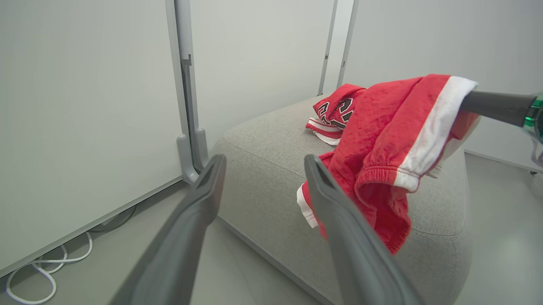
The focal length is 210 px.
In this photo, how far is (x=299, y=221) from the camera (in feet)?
1.247

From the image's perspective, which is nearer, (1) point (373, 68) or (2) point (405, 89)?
(2) point (405, 89)

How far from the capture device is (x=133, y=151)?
608mm

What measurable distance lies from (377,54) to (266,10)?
30.58 inches

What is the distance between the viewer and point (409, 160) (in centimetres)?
16.8

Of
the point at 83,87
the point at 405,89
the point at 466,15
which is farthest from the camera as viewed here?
the point at 466,15

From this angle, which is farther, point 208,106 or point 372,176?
point 208,106

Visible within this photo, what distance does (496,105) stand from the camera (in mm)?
153

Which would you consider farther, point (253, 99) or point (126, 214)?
point (253, 99)

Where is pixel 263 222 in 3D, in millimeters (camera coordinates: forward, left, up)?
(447, 18, -165)

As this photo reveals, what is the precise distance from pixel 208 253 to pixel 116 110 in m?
0.473

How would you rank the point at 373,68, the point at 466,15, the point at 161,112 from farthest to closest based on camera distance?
the point at 373,68
the point at 466,15
the point at 161,112

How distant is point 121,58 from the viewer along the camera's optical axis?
1.655ft

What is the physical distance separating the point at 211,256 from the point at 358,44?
140.4cm

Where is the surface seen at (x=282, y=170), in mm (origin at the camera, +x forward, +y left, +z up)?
(406, -22, -48)

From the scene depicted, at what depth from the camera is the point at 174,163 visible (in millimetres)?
738

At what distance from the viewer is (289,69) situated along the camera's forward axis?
1.124 metres

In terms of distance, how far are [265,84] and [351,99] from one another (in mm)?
644

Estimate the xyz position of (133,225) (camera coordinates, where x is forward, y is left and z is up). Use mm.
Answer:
(663, 456, -262)

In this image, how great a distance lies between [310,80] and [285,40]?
40.8 cm

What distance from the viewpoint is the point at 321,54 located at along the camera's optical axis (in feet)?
4.432

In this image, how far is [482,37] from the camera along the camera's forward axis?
0.907 m

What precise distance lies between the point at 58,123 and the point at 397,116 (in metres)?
0.653
